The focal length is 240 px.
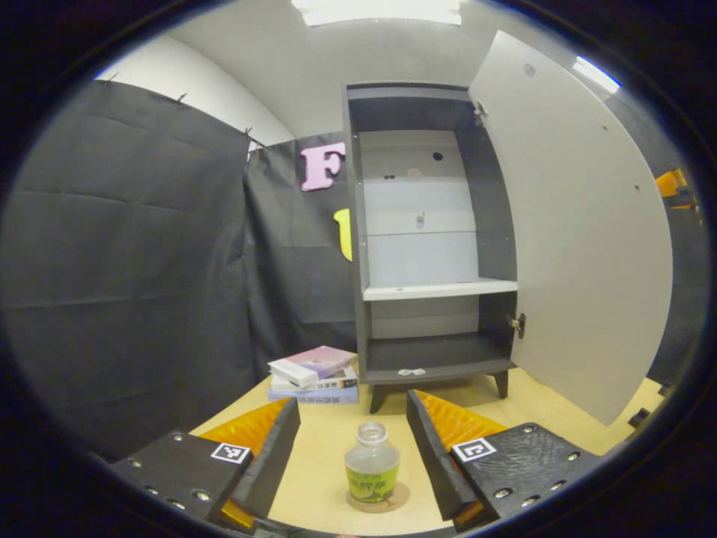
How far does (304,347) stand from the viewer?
1.070m

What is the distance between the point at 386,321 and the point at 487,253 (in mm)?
394

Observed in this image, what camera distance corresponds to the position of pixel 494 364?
447 millimetres

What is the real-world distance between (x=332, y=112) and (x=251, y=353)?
10.589 feet

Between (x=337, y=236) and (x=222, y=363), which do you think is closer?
(x=222, y=363)

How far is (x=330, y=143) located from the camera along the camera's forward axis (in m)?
1.284

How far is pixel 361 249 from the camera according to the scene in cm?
52.6

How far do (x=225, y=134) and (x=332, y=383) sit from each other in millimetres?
1555

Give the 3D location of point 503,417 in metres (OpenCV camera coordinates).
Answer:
(0.344, 0.386, 0.371)

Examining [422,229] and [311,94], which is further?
[311,94]

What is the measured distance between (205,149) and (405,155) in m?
1.015

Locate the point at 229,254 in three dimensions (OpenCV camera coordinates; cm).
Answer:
(-63.1, -8.3, 104.8)

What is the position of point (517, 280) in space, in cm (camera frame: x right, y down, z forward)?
(34.8, 2.7, 43.6)

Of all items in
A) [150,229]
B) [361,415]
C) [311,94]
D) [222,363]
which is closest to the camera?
[361,415]

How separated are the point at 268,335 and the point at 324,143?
4.290 feet

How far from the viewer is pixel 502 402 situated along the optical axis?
43.5cm

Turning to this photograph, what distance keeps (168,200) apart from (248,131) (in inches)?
38.04

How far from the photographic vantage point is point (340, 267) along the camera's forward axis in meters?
1.101

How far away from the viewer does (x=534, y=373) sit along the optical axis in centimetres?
32.8

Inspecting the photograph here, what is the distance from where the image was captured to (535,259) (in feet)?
1.196

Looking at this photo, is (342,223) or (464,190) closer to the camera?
(464,190)

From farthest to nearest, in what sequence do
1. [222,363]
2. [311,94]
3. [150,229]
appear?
[311,94] > [222,363] > [150,229]

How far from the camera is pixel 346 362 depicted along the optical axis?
68.6 centimetres
